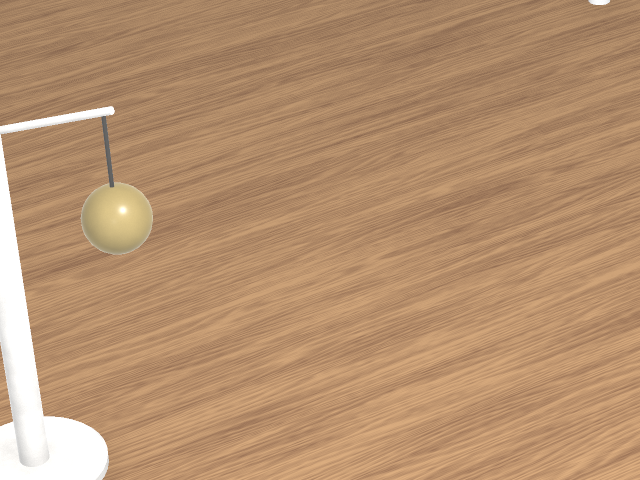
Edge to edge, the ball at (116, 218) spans 0.06 metres.
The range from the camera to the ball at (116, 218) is 1.51 metres.
